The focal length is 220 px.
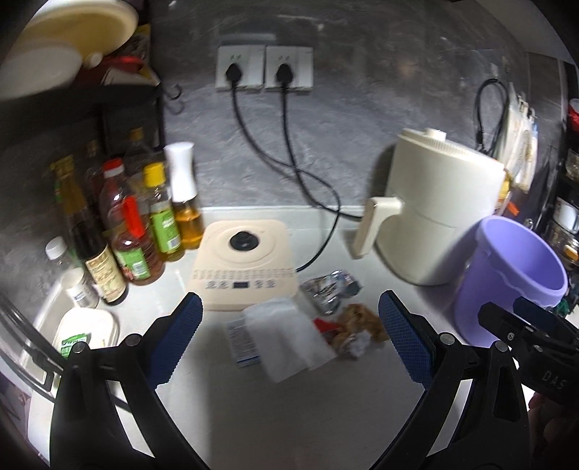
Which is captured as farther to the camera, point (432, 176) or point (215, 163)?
point (215, 163)

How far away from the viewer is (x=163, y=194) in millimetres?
336

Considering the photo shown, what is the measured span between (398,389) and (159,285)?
40.1 centimetres

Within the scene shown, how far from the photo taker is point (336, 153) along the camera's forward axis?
1.426 feet

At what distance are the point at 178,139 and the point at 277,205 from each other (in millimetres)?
255

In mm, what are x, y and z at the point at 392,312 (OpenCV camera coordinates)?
(49, 38, 92)

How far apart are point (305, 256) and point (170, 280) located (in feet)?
0.840

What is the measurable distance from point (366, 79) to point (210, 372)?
55.4 centimetres

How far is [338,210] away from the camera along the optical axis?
0.481 meters

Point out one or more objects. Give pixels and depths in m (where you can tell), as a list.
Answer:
- small printed label (242, 340): 0.245 m
- shallow white tray (85, 329)
- white counter (290, 416): 0.182 m
- cream kitchen scale (242, 264): 0.358 m
- brown crumpled scrap (360, 322): 0.274 m
- cream air fryer (440, 213): 0.279 m

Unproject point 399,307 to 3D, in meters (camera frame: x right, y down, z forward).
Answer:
(0.050, 0.034, 0.088)

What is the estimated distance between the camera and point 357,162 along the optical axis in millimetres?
449

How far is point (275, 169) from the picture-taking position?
1.445ft

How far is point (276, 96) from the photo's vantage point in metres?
0.358

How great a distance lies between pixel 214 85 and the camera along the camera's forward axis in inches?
12.96

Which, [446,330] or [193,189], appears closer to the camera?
[446,330]

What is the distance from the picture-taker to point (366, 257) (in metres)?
0.428

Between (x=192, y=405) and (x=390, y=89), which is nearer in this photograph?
(x=192, y=405)
